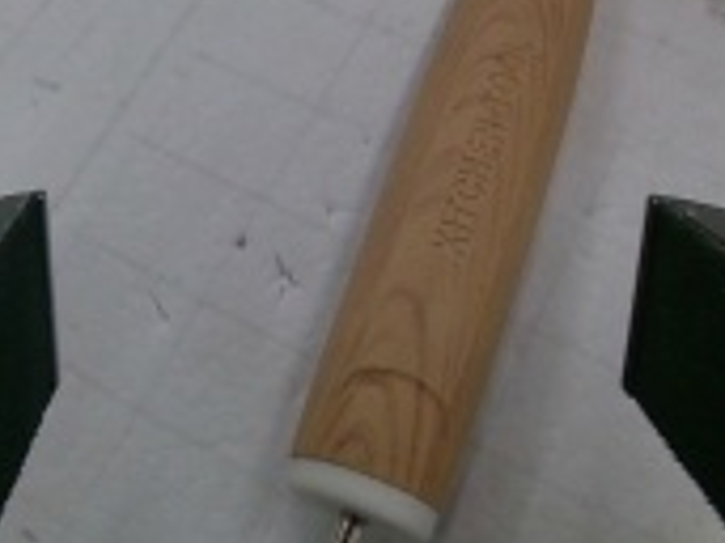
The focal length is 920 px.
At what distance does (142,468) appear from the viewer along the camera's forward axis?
0.451 ft

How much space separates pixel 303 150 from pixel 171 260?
0.029 meters

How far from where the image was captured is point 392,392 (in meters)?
0.122

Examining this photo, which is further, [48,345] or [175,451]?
[175,451]

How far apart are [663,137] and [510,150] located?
36mm

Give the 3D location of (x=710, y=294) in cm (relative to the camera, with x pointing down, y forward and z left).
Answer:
(0.2, 9.2, -3.3)

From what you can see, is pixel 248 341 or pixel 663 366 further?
pixel 248 341

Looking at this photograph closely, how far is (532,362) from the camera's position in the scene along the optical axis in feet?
0.477

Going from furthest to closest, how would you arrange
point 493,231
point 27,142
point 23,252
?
point 27,142, point 493,231, point 23,252

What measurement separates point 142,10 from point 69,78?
0.062 ft

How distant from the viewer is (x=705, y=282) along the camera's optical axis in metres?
0.093

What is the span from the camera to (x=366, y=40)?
0.165 metres

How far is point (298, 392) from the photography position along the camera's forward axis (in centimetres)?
14.2

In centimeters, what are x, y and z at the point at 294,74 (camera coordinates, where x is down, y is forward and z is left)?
(-3.5, 16.2, 1.2)

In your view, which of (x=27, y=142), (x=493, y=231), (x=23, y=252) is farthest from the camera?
(x=27, y=142)

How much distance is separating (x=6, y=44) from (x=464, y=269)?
0.095 m

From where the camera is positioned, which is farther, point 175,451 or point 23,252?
point 175,451

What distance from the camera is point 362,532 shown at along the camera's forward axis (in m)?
0.136

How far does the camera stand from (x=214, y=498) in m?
0.137

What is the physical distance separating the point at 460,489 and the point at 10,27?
4.47 inches

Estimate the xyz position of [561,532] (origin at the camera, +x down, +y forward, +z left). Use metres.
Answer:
(0.037, 0.137, -0.028)

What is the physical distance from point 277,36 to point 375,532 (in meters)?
0.087

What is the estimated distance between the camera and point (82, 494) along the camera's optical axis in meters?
0.136
